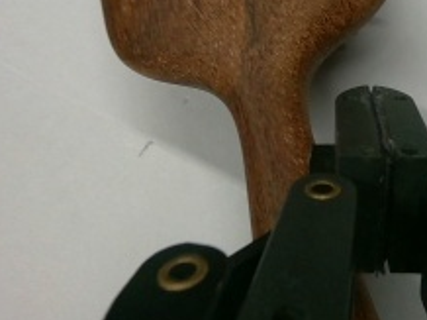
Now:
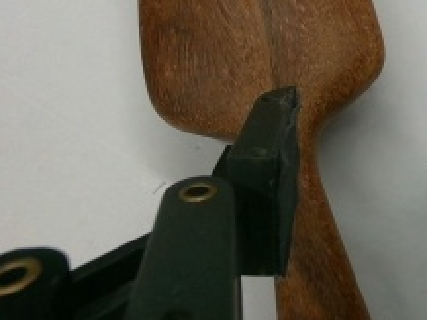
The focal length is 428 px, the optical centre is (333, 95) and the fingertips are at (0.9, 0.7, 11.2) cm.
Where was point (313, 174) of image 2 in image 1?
[299, 124]
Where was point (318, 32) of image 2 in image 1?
out of view
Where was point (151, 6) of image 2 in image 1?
out of view
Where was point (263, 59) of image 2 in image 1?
out of view
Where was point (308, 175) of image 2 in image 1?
[294, 125]
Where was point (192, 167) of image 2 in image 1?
[182, 122]
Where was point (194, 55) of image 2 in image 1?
out of view
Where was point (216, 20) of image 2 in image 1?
out of view
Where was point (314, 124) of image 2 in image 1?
[300, 64]
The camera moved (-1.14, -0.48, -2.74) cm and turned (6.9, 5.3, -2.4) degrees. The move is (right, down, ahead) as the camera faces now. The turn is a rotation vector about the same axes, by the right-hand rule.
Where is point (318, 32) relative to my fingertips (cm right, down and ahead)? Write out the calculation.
Match in image 1: out of view, so can't triangulate
Depth by eye: about 13.9 cm
Right of the camera = (x - centre x) * depth / focal length = (318 - 333) * 13.9 / 428 = -0.5 cm
Down from the camera = (y - centre y) * depth / focal length = (32 - 95) * 13.9 / 428 = -2.0 cm
Offset = (right, down, depth) - fingertips = (-0.5, -2.0, 13.9) - (0.9, 0.7, 11.2) = (-1.4, -2.7, 2.7) cm
Between the fingers? no
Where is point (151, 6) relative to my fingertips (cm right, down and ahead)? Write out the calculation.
Match in image 1: out of view, so can't triangulate
Depth by eye: about 14.3 cm
Right of the camera = (x - centre x) * depth / focal length = (151 - 333) * 14.3 / 428 = -6.1 cm
Down from the camera = (y - centre y) * depth / focal length = (6 - 95) * 14.3 / 428 = -3.0 cm
Offset = (right, down, depth) - fingertips = (-6.1, -3.0, 14.3) - (0.9, 0.7, 11.2) = (-7.0, -3.7, 3.1) cm
Between the fingers? no
